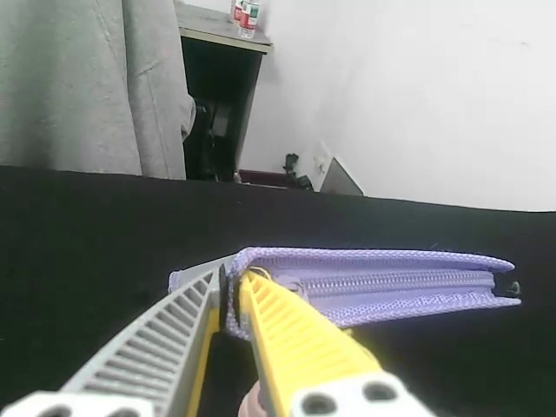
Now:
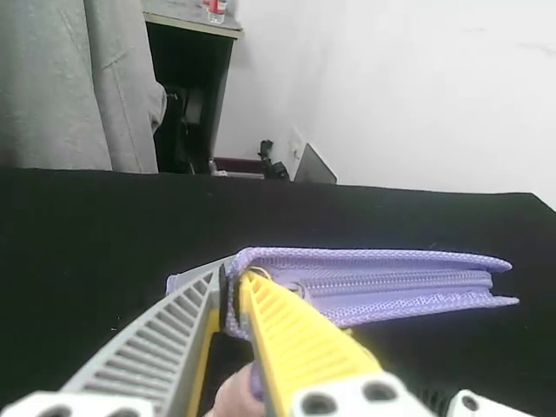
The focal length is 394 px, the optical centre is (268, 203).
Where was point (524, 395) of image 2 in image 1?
out of view
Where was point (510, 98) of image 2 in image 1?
[550, 114]
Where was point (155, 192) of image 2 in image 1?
[184, 198]
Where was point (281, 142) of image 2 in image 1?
[307, 155]
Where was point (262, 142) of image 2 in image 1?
[288, 156]
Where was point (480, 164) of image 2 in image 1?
[518, 182]
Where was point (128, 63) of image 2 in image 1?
[162, 71]
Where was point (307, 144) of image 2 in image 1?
[333, 158]
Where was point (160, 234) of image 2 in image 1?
[188, 241]
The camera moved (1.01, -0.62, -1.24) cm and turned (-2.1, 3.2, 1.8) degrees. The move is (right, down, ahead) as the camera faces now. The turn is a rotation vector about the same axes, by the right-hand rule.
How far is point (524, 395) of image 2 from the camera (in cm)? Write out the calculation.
Match in image 1: out of view, so can't triangulate
Estimated depth: about 34.6 cm
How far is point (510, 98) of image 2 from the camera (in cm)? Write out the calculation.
Match in image 1: (550, 114)
Lens distortion: small
With the camera's turn undone = (550, 114) rotated by (2.1, -3.2, -1.8) degrees = (517, 94)
Parallax in x = 517 - 510 = 7 px, too small to triangulate
Estimated depth: about 84.2 cm
